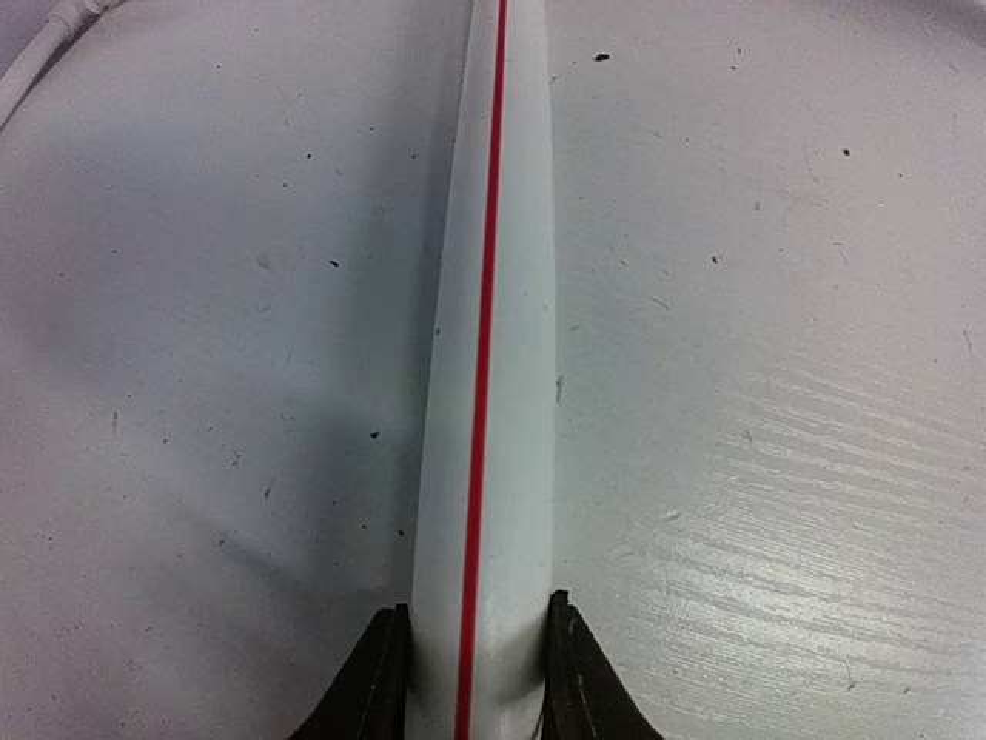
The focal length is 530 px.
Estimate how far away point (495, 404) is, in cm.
11.0
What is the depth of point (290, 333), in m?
0.13
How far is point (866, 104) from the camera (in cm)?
13.4
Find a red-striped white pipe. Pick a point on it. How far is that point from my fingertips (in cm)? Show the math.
Where the fingertips would meet: at (481, 626), depth: about 9.4 cm
Red-striped white pipe: at (481, 592), depth: about 9.2 cm
Ahead = object depth - fingertip depth = 9.2 - 9.4 = -0.2 cm
Right of the fingertips: about 0.0 cm
Down from the fingertips: about -0.8 cm
Straight-line distance = sqrt(ahead^2 + right^2 + down^2) = sqrt((-0.2)^2 + 0.0^2 + (-0.8)^2) = 0.8 cm
